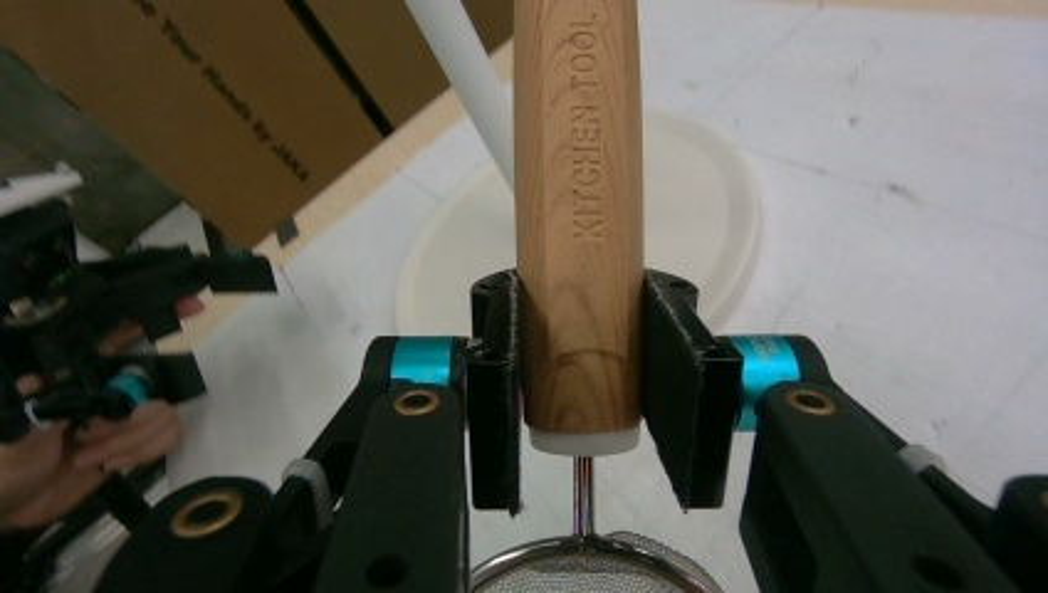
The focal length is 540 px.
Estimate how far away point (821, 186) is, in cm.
25.7
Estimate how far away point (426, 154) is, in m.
0.441
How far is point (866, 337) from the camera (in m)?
0.205
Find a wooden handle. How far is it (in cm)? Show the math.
Pixel: (577, 53)
Opposite edges: (517, 217), (641, 217)
Span in pixels = 641 − 517 = 124 px
Real span ≈ 2.2 cm
Depth = focal length × real span / span in pixels = 540 × 2.2 / 124 = 9.6 cm
